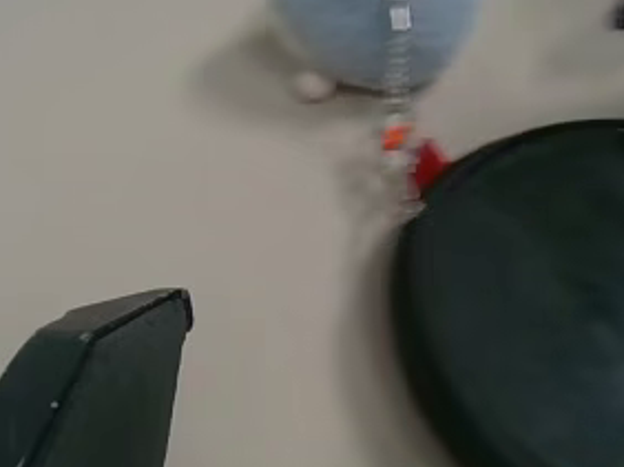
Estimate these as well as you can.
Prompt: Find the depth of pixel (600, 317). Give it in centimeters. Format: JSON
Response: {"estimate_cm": 22.8}

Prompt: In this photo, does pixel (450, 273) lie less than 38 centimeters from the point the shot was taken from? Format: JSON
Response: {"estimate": true}

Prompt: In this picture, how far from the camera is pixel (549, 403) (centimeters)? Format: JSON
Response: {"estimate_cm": 20.5}

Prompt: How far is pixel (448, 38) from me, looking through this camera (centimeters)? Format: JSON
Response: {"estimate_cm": 30.4}

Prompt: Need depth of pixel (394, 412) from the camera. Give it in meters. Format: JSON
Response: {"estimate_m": 0.225}

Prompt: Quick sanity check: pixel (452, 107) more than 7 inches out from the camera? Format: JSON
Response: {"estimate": true}

